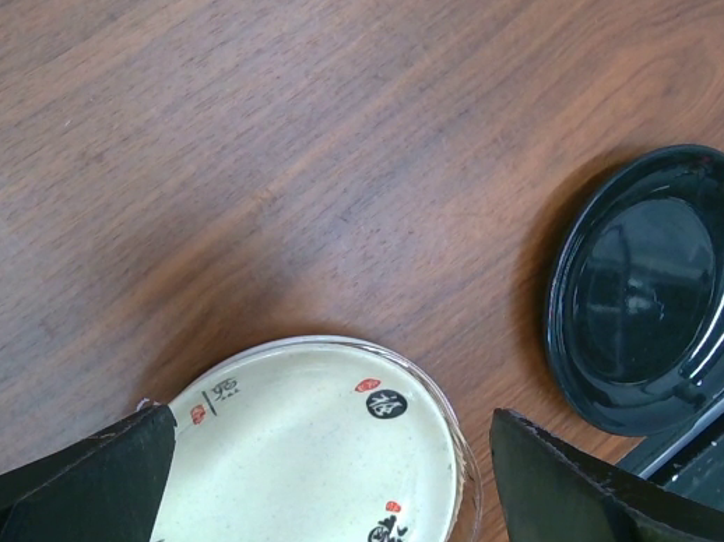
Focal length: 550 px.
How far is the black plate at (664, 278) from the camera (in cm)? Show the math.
True size ≈ 14.7 cm
Edges: (599, 426), (723, 154)
Apparent size = √((723 − 599)² + (426 − 154)²) = 299 px
Distance = focal length × true size ÷ apparent size = 550 × 14.7 ÷ 299 = 27.0 cm
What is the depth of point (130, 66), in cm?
19.3
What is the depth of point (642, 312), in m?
0.290
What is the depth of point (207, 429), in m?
0.207
